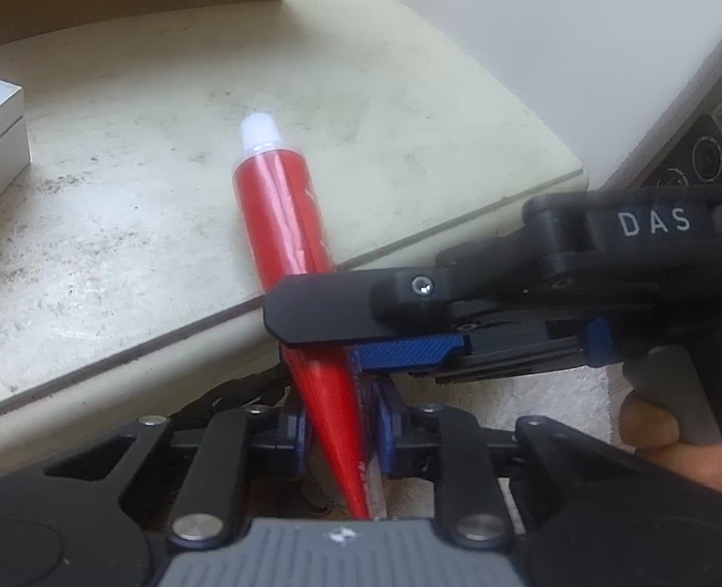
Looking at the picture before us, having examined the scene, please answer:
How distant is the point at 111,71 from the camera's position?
0.470 ft

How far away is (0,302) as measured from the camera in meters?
0.087

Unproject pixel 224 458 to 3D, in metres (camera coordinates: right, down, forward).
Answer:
(-0.024, 0.029, 0.079)

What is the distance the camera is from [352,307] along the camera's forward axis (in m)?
0.104

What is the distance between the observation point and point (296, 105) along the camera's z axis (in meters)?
0.171

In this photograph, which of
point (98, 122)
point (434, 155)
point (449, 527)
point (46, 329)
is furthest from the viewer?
point (434, 155)

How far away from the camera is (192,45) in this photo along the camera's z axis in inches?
6.67

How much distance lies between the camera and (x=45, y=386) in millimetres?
84

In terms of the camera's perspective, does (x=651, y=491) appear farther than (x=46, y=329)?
No

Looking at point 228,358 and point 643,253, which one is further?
point 228,358

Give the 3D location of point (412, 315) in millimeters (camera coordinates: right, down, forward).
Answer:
(11, 5, 99)

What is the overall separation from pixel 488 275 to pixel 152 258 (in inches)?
3.10

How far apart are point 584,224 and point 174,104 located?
0.435 feet

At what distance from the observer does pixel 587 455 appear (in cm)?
8.0

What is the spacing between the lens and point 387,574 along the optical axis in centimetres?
5.2

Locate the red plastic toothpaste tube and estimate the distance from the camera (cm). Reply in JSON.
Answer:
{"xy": [282, 214], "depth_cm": 11.6}

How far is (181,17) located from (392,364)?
0.177 metres
